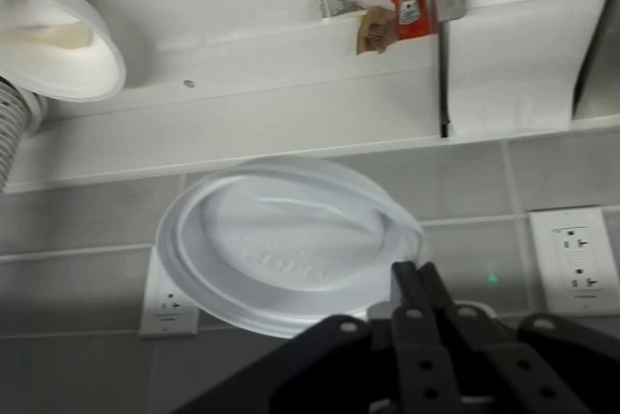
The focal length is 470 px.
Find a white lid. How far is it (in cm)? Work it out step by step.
Location: (289, 236)
Edge pixels: (154, 240), (427, 254)
Apparent size = sqrt((427 - 154)**2 + (254 - 240)**2) = 273 px
Real size ~ 10.4 cm
Depth = focal length * real size / apparent size = 470 * 10.4 / 273 = 17.9 cm
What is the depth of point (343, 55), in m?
0.564
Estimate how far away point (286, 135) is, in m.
0.596
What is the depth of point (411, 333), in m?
0.117
